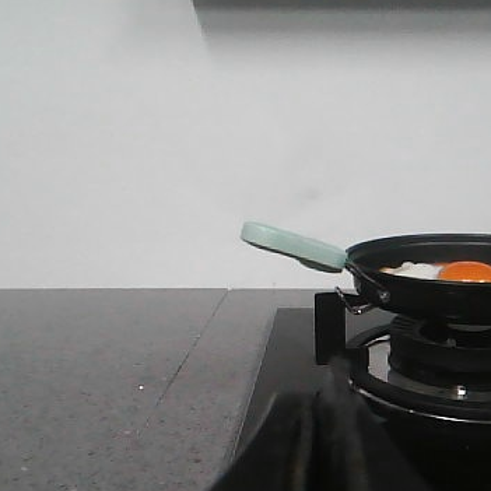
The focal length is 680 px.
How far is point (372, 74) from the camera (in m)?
0.696
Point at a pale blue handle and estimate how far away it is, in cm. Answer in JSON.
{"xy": [315, 253], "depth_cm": 38.0}
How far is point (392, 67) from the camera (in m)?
0.695
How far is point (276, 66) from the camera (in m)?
0.693
